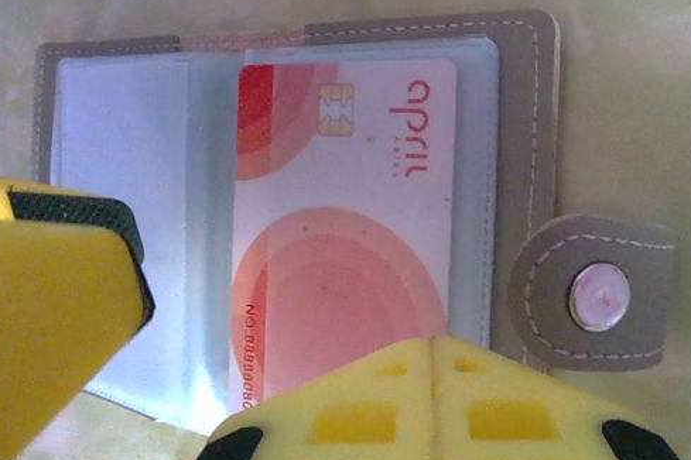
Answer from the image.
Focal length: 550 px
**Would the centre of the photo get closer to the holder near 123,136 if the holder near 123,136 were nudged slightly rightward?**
Yes

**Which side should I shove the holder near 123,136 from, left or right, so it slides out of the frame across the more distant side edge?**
Left

